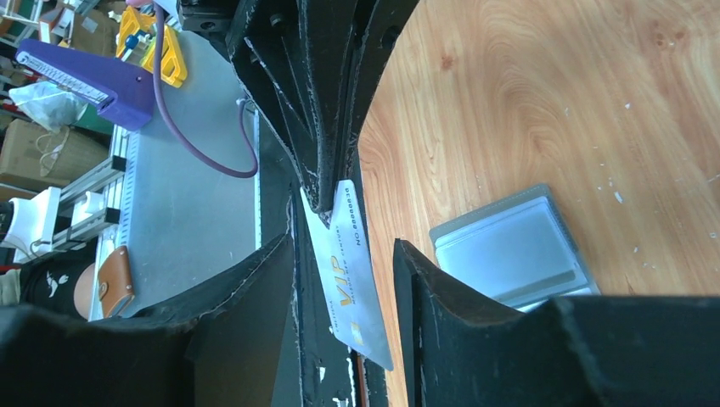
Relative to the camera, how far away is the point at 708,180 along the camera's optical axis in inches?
9.22

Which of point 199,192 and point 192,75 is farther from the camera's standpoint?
point 192,75

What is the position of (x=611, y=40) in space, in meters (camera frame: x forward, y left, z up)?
(0.285, -0.202, 0.127)

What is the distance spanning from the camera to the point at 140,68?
0.72 m

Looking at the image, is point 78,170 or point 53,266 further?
point 78,170

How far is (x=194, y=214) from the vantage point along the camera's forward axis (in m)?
0.56

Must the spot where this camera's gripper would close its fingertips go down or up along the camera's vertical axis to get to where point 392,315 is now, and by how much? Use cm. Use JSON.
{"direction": "down", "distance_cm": 8.8}

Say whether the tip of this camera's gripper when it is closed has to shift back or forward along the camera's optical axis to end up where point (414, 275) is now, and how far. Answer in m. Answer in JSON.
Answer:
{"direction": "back", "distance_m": 0.048}

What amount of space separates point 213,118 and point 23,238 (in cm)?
58.2

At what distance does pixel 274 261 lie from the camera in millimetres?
119

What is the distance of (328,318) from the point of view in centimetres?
37.7

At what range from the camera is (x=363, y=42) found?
0.12m

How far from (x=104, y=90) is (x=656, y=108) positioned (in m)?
0.80

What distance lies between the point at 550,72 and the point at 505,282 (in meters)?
0.18

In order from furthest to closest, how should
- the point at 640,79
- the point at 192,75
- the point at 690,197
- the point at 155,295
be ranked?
the point at 192,75
the point at 155,295
the point at 640,79
the point at 690,197

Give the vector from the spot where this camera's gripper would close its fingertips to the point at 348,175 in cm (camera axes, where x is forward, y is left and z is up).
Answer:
(0.8, -0.3, 2.9)

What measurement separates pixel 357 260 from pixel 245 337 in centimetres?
7.3

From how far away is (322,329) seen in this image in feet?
1.24

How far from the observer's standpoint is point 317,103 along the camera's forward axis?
13.0 cm

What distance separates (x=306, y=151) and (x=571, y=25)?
0.28 meters

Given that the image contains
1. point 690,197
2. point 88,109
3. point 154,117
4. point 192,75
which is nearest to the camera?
point 690,197

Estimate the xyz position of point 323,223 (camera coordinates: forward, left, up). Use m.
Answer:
(0.173, 0.015, -0.010)

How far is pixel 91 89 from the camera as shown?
0.65m

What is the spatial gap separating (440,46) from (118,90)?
0.61m

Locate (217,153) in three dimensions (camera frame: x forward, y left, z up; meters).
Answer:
(0.555, 0.212, 0.074)

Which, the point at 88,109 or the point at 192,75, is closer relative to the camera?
the point at 192,75

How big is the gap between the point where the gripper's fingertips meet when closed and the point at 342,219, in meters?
0.01
